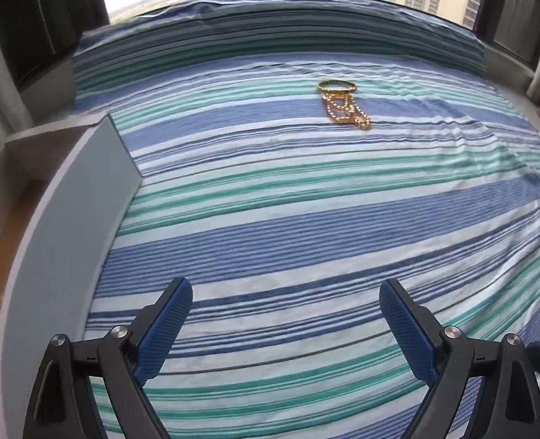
> What is the distance between the spot at 450,317 and the spot at 186,304, measured point to point?
(A) 117mm
(B) 222mm
B
> What is the distance between the spot at 343,243 and the spot at 159,179, measured point to point?
(A) 217mm
(B) 138mm
(C) 88mm
(D) 339mm
A
> What is the distance between the spot at 366,241 and the spot at 325,132, measured point to point?
(A) 84mm
(B) 294mm
(C) 552mm
(D) 157mm
D
> Depth estimate for the spot at 450,317, please.
(A) 78mm
(B) 371mm
(C) 170mm
(D) 808mm
C
> Relative to the camera, is the spot at 325,132 farther off than the spot at 186,304?
(A) Yes
(B) No
A
